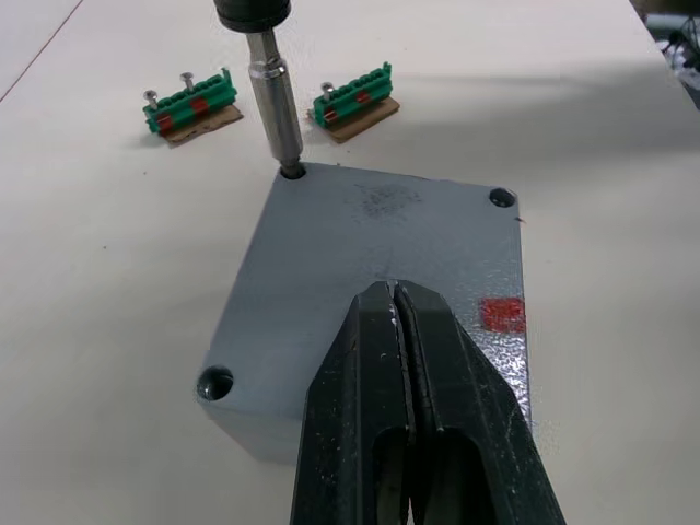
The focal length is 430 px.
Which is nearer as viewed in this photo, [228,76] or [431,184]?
[431,184]

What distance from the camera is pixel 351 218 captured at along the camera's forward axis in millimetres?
125

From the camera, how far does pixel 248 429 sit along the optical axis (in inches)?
4.10

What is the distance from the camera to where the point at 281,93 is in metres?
0.111

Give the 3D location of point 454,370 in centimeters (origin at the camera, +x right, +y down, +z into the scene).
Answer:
(1.6, 1.7, 6.6)

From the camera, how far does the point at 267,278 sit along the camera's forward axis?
0.110 metres

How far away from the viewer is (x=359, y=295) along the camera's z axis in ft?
0.309

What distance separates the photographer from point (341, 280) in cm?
10.8

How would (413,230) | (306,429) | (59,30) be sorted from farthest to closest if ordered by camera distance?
1. (59,30)
2. (413,230)
3. (306,429)

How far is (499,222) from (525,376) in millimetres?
45

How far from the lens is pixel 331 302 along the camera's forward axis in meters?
0.104

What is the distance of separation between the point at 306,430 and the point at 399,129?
0.201 meters

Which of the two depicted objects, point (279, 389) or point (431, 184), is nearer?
point (279, 389)

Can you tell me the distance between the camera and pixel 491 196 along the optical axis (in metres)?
0.127

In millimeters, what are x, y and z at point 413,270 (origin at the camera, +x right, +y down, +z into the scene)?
(16, 2, 110)

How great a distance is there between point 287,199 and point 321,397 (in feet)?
0.245

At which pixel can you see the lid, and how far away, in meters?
(383,263), 0.112 meters

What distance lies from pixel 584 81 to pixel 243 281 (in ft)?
0.866
